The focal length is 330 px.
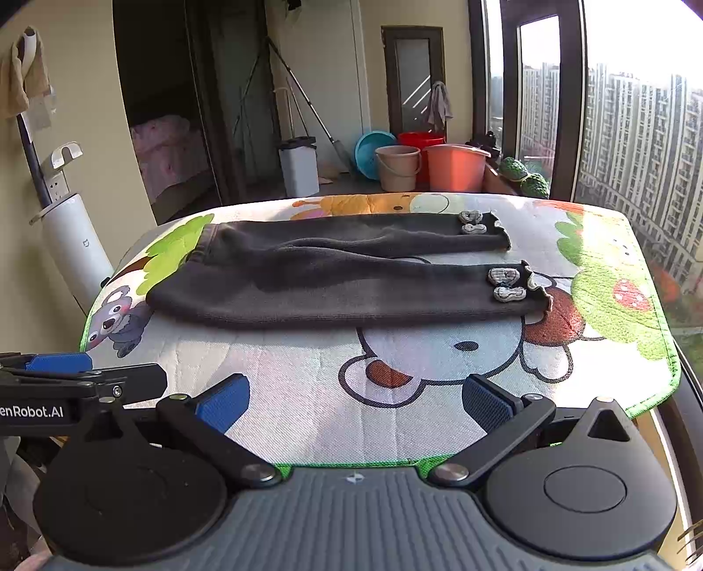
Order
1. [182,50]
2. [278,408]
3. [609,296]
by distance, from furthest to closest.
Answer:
1. [182,50]
2. [609,296]
3. [278,408]

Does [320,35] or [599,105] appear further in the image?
[320,35]

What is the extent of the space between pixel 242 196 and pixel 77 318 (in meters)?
1.288

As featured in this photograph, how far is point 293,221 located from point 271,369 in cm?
26.5

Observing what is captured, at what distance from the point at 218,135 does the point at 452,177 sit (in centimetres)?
127.2

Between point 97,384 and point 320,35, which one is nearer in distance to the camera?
point 97,384

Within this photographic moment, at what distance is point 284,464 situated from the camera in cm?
20.0

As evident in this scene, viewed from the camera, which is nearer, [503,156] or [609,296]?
[609,296]

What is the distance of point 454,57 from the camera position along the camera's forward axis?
1748 millimetres

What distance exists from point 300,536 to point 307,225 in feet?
1.445

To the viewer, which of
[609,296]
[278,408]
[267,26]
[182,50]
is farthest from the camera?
[267,26]

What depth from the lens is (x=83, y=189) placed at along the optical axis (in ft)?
2.015

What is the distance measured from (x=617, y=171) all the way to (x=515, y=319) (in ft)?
2.962

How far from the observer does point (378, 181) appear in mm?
2098

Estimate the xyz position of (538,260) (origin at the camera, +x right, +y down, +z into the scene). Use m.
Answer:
(0.227, -0.048, 0.361)

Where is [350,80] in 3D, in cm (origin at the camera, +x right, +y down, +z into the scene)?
(-3.0, -152.2, 192.1)

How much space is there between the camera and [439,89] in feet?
6.205

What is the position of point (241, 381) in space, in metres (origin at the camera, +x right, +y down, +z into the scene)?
(-0.043, 0.031, 0.116)

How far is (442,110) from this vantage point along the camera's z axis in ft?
6.480

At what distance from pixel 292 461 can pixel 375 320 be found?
147 mm

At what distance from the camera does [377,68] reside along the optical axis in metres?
1.881

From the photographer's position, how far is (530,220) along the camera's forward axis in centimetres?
43.0

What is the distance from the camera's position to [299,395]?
248mm
